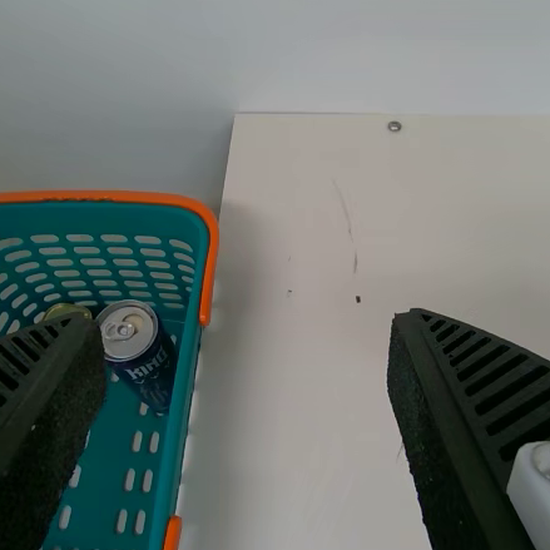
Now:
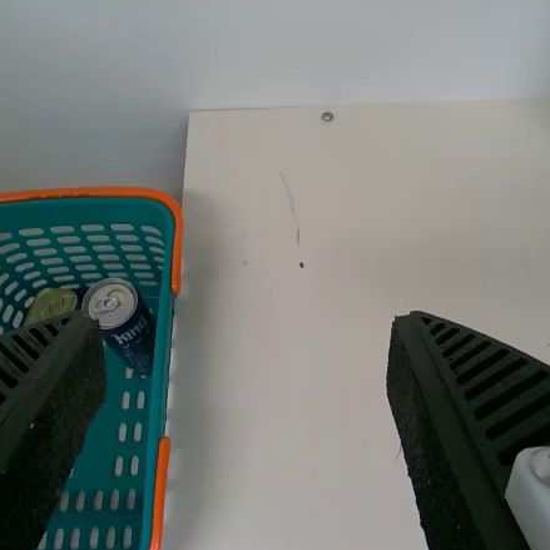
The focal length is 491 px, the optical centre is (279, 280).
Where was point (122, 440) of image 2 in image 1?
[128, 489]
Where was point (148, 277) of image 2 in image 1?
[174, 299]
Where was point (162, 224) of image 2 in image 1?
[194, 239]
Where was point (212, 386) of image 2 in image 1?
[240, 444]
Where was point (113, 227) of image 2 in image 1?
[137, 239]
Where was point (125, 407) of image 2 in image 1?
[136, 450]
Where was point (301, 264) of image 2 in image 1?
[357, 299]
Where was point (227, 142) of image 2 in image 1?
[276, 149]
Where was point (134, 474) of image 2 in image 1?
[139, 532]
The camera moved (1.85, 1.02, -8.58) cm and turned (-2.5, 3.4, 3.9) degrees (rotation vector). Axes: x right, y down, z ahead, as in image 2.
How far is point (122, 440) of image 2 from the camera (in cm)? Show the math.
In image 1: (128, 489)
Lens distortion: small
With the camera's turn undone = (128, 489) rotated by (2.5, -3.4, -3.9) degrees = (113, 479)
Parallax in y = 479 − 440 = 39 px
Pixels from centre = 479 − 280 = 199 px
Depth = (focal length × move down − pixels from centre × move ahead) / parallax = (491 × 1.02 − 199 × (-8.58)) / 39 = (500.82 − (-1707.42)) / 39 = 2208.24 / 39 = 56.6 cm
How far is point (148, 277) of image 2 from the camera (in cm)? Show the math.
In image 1: (174, 299)
Lens distortion: small
With the camera's turn undone = (174, 299) rotated by (2.5, -3.4, -3.9) degrees = (144, 286)
Parallax in y = 286 − 277 = 9 px, too small to triangulate
Depth ≈ 60.9 cm
